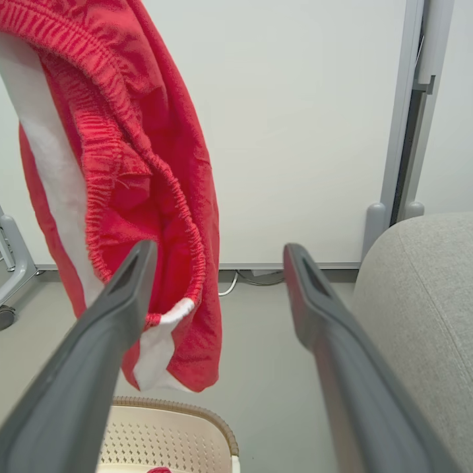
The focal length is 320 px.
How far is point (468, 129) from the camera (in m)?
0.62
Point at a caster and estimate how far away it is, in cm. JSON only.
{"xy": [0, 320], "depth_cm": 82.3}
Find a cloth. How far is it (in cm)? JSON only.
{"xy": [121, 97], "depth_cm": 13.5}
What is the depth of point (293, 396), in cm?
60.2
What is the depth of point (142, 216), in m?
0.16
